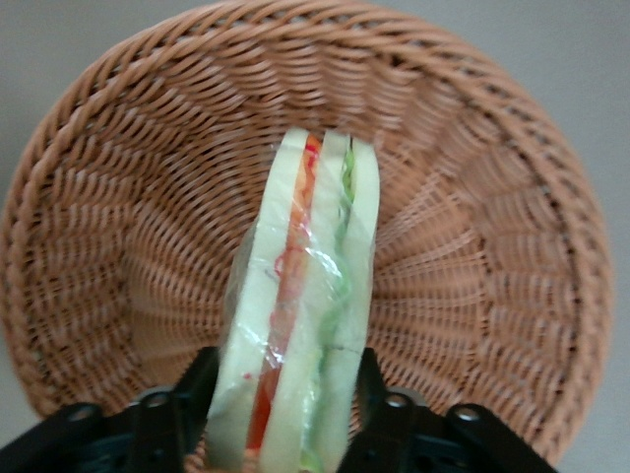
- the sandwich at column 300, row 326-the spot at pixel column 406, row 178 closer to camera: The sandwich at column 300, row 326.
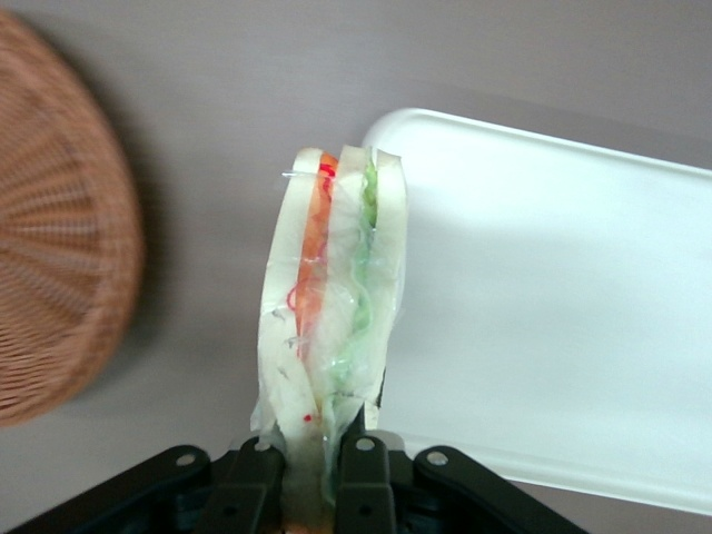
- the sandwich at column 328, row 323-the spot at pixel column 501, row 22 closer to camera: The sandwich at column 328, row 323.
